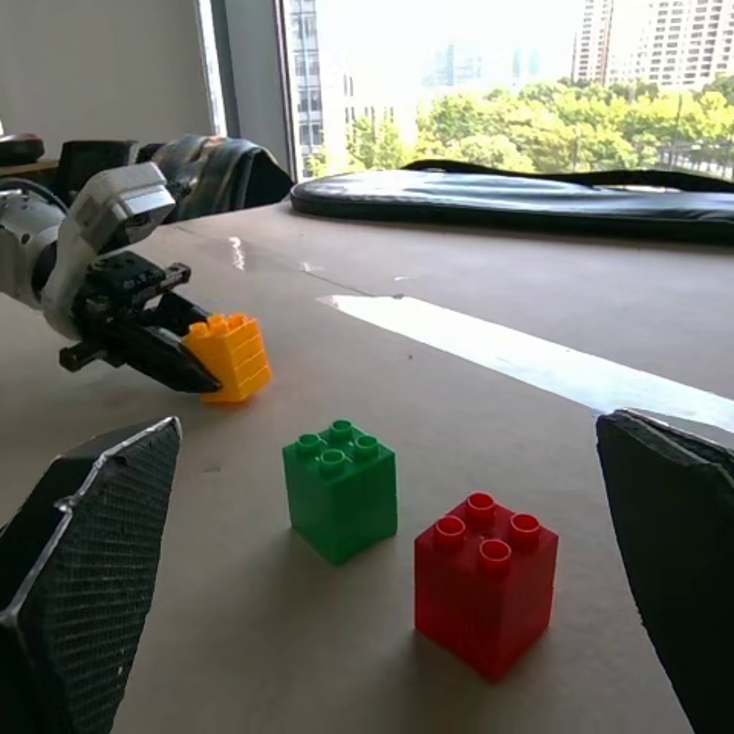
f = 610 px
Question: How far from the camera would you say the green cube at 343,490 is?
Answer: 21.3 cm

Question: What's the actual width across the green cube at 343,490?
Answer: 4.3 cm

